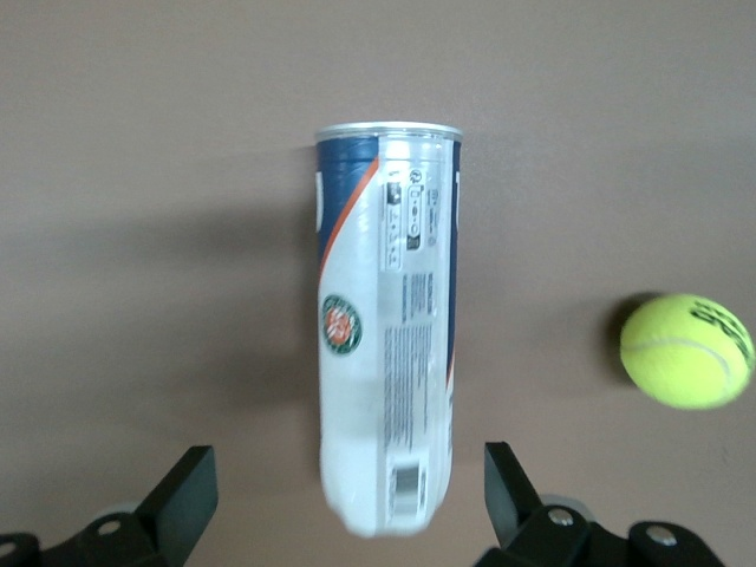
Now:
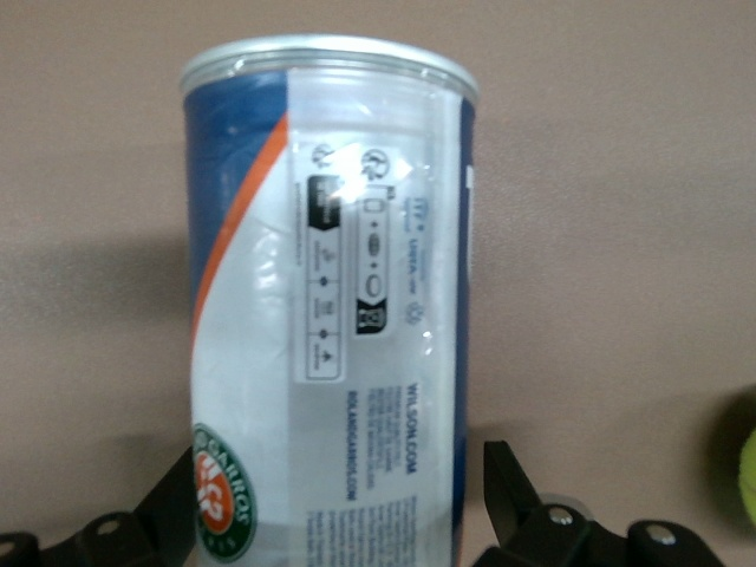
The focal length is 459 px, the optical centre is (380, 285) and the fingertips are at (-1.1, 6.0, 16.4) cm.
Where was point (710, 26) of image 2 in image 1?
[613, 80]
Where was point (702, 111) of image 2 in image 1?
[608, 129]
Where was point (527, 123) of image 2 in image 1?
[503, 137]
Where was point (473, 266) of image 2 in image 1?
[460, 220]
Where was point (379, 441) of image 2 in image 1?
[416, 298]
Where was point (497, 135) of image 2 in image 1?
[486, 144]
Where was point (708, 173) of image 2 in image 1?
[611, 166]
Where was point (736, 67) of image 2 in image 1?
[629, 103]
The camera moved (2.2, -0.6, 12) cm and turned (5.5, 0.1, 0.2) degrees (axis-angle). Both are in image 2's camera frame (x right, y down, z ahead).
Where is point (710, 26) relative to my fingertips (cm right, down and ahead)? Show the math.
Match in image 1: (613, 80)
Lens distortion: small
Corrected for the turn = (613, 80) rotated by (-5.5, -0.1, -0.2) degrees = (603, 130)
Shift in x = 603 - 710 = -107 px
Pixels from centre = 603 - 380 = 223 px
Depth = (focal length · move right - pixels from centre · move ahead) / shift = (459 · 2.2 - 223 · 12) / (-107) = (1009.8 - 2676) / (-107) = -1666.2 / (-107) = 15.6 cm
Right of the camera = (x - centre x) · depth / focal length = (710 - 380) · 15.6 / 459 = 11.2 cm
Down from the camera = (y - centre y) · depth / focal length = (26 - 285) · 15.6 / 459 = -8.8 cm
Offset = (right, down, depth) - fingertips = (11.2, -8.8, 15.6) - (-1.1, 6.0, 16.4) = (12.3, -14.8, -0.8) cm
Would closing now pinch that exact spot? no
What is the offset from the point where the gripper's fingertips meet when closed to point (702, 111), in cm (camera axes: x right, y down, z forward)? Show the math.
Match in image 1: (608, 129)
Lens distortion: small
Corrected for the turn = (608, 129) rotated by (-5.5, -0.1, -0.2) degrees = (600, 176)
Shift in x = 600 - 702 = -102 px
Pixels from centre = 600 - 380 = 220 px
Depth = (focal length · move right - pixels from centre · move ahead) / shift = (459 · 2.2 - 220 · 12) / (-102) = (1009.8 - 2640) / (-102) = -1630.2 / (-102) = 16.0 cm
Right of the camera ≈ 11.4 cm
Down from the camera ≈ -6.1 cm
Offset = (right, down, depth) - fingertips = (11.4, -6.1, 16.0) - (-1.1, 6.0, 16.4) = (12.5, -12.1, -0.4) cm
Would closing now pinch that exact spot? no
